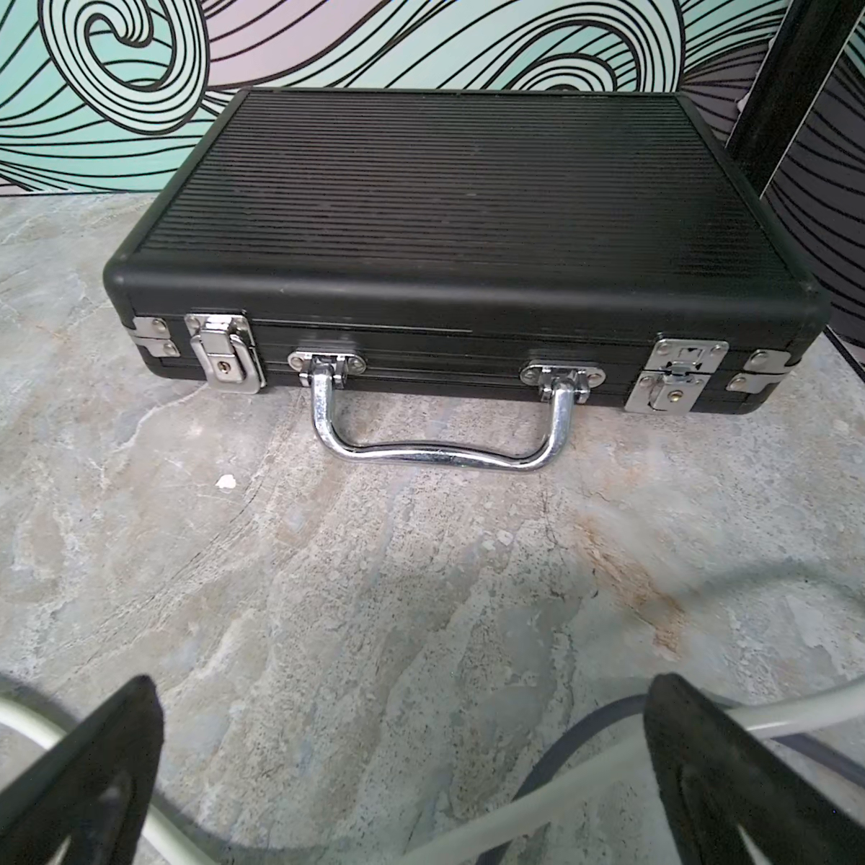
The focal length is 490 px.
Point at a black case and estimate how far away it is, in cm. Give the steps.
Pixel: (459, 236)
Endpoints: (125, 240), (797, 255)
Apparent size = sqrt((797 - 125)^2 + (255 - 240)^2) = 672 px
Real size: about 29.6 cm
Depth = focal length * real size / apparent size = 490 * 29.6 / 672 = 21.6 cm
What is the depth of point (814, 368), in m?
0.263
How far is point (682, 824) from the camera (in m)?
0.084
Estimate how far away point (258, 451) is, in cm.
22.9
